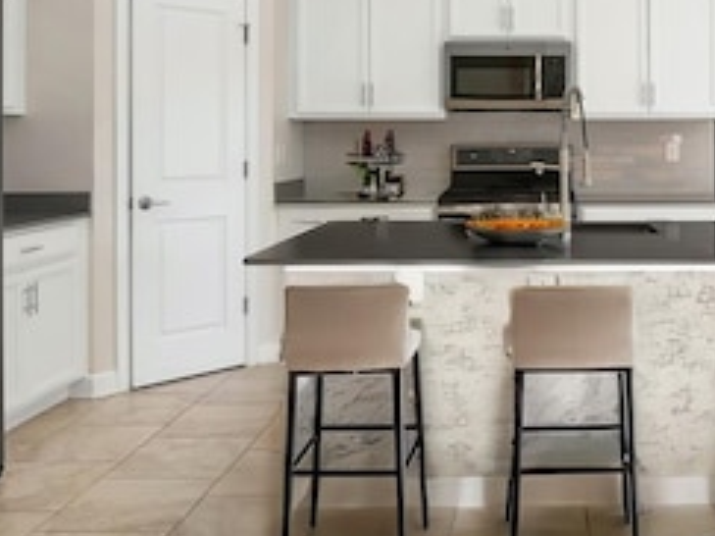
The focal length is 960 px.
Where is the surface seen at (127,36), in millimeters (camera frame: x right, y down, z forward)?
(-1102, -1153, 4910)

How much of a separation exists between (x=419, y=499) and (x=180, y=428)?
1.44 metres

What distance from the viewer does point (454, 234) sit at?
3642 mm

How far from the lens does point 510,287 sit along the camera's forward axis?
322 cm

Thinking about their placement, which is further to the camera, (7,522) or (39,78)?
(39,78)

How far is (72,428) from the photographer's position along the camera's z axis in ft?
15.0

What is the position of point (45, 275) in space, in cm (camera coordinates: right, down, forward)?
(-133, 0, 461)

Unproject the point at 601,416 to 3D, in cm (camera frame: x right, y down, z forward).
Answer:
(83, 50, 325)

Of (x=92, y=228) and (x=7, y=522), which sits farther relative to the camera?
(x=92, y=228)

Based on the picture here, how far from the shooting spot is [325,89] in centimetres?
571

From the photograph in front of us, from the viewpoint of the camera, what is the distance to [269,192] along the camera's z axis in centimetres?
546

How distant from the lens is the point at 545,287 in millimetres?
2899

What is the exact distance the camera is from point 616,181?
5.78 m

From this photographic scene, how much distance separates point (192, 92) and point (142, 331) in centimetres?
122

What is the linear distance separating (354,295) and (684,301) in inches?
44.4

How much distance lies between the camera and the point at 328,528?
3.34 meters

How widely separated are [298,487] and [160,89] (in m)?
2.34

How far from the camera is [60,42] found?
4886 millimetres

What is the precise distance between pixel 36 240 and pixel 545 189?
2782mm

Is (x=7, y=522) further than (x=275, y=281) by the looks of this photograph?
No

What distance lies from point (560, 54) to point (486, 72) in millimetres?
443
